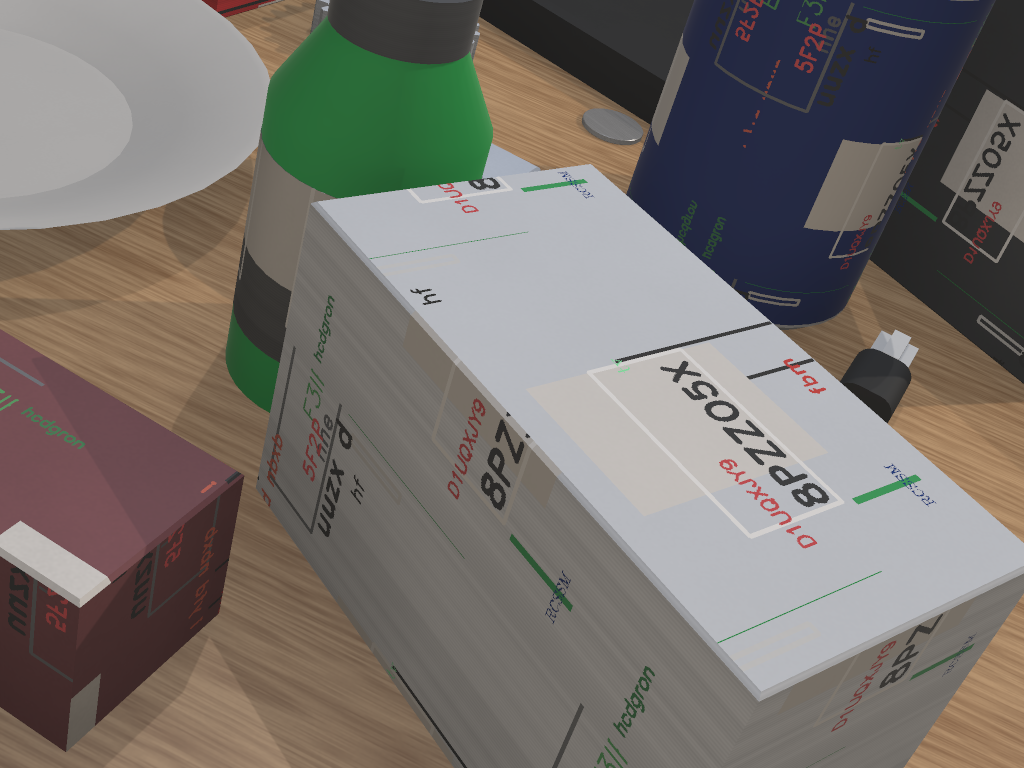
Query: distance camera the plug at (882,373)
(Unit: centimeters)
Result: 37.6 cm
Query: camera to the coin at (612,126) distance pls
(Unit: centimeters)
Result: 47.5 cm
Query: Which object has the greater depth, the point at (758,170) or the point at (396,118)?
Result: The point at (758,170)
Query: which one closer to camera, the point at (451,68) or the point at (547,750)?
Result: The point at (547,750)
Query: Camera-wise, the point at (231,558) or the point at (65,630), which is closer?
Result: The point at (65,630)
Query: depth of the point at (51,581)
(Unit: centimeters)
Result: 21.5 cm
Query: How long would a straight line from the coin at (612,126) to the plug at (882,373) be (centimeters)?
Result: 14.6 cm
